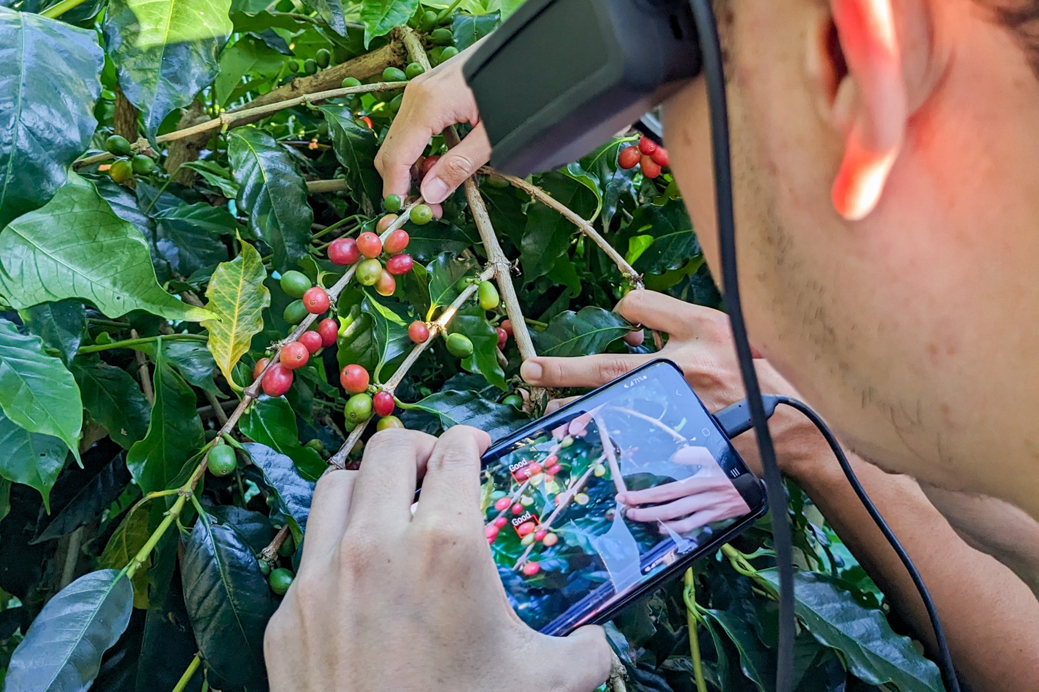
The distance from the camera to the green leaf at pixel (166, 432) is 39 cm.
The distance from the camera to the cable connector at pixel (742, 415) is 41 cm.
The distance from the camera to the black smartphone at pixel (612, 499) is 38 cm.
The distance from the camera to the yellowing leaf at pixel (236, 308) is 39 cm.
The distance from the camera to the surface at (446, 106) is 45 cm.
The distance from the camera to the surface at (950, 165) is 23 cm.
